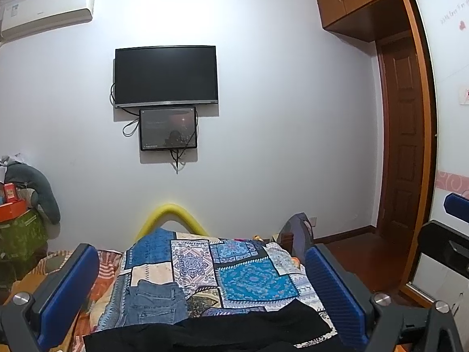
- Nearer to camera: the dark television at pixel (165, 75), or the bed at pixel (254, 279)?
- the bed
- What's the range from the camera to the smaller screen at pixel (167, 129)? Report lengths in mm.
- ~1669 millimetres
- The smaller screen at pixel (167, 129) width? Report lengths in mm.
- ~384 millimetres
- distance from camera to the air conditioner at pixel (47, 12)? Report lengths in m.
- ~1.307 metres
